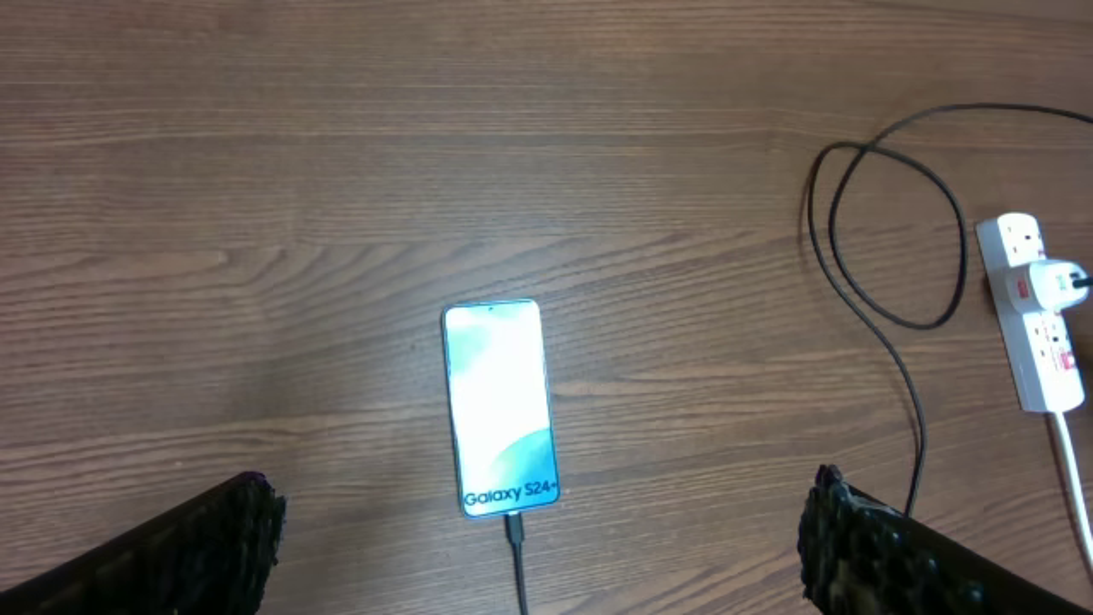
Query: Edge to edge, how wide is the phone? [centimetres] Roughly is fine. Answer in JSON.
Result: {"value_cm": 7}
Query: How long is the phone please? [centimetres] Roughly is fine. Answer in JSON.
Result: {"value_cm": 16}
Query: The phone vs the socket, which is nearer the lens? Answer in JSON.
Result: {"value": "phone"}
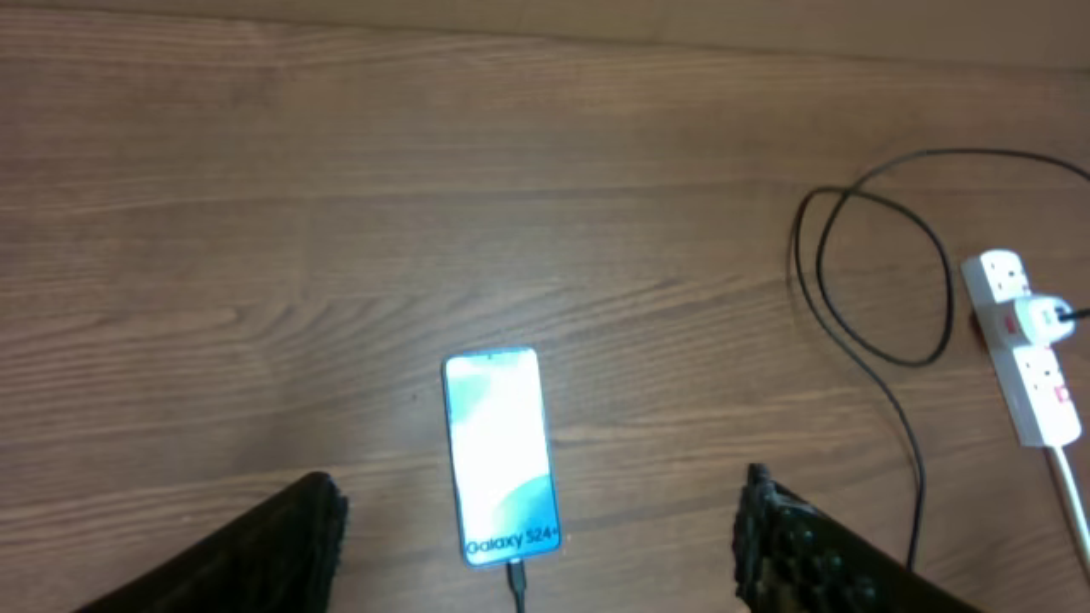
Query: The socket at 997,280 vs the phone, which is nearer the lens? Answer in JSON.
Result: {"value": "phone"}
